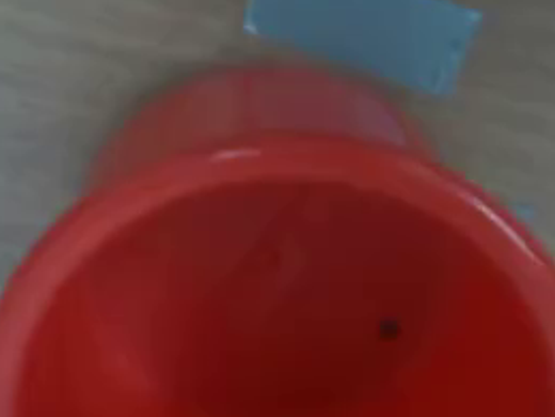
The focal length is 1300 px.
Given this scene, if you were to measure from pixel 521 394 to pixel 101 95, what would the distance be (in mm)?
98

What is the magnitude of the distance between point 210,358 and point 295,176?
9.4 centimetres

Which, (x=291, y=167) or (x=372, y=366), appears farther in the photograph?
(x=372, y=366)

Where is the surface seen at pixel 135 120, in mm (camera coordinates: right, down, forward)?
(-28, -17, 253)

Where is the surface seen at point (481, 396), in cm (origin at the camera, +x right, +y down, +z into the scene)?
(3.7, 3.4, 24.7)

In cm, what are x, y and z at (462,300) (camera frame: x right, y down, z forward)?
(3.6, 1.8, 26.3)

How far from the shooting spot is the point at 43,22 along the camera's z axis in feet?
0.83

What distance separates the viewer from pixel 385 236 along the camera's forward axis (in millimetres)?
265

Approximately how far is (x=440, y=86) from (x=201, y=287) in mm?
63

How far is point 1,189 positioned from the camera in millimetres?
265

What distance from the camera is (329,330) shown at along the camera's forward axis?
273mm

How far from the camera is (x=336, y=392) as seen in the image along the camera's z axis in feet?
0.91

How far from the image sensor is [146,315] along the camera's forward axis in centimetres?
27.1

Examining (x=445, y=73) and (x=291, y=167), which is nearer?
(x=291, y=167)

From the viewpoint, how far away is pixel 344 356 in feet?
0.90

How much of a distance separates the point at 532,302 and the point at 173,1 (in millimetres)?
97

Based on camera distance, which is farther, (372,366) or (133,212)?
(372,366)

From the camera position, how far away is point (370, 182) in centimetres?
19.0

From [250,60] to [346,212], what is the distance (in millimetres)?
36

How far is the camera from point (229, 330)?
273mm

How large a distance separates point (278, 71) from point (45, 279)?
83 mm
